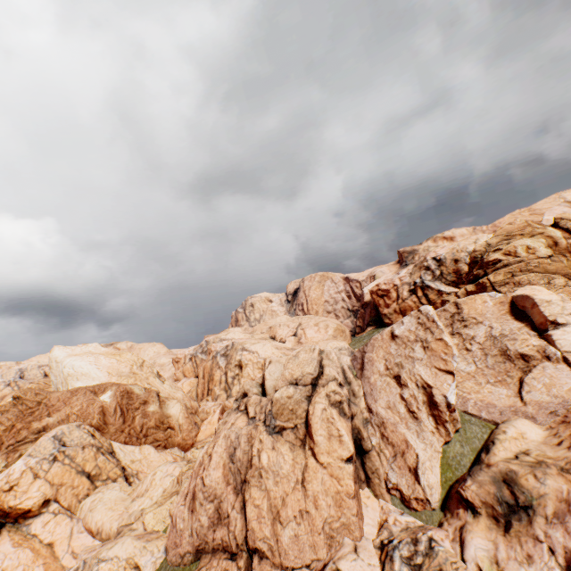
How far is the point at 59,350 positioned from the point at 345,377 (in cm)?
5334

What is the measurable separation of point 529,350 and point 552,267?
616 centimetres

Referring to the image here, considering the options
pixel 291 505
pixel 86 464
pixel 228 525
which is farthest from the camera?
pixel 86 464

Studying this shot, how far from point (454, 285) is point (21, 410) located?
7356 cm

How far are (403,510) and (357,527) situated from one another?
2.19 m

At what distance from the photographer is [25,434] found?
99.8 ft

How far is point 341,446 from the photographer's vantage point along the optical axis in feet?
41.6

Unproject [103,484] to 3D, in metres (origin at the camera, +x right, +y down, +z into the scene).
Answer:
(-18.23, 19.93, 28.53)

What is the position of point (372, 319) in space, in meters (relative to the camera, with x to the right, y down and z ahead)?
(24.32, 9.60, 79.81)

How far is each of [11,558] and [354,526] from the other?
26770mm

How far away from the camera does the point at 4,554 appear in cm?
2103

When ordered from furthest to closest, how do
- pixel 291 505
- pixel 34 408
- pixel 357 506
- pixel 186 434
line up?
pixel 186 434
pixel 34 408
pixel 291 505
pixel 357 506

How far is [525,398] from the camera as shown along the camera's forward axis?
40.3 feet

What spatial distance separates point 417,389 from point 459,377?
2484mm

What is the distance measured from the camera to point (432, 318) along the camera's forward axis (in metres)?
14.7

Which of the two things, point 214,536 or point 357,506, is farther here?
point 214,536

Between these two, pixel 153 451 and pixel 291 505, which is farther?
pixel 153 451

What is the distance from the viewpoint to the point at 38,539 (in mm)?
22984

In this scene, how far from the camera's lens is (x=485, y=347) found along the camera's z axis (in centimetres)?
1443

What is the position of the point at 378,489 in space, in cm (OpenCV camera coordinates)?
(418, 914, 1280)

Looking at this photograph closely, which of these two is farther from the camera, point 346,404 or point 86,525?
point 86,525

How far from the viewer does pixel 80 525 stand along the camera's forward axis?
24.2m

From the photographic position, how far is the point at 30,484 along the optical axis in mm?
24984
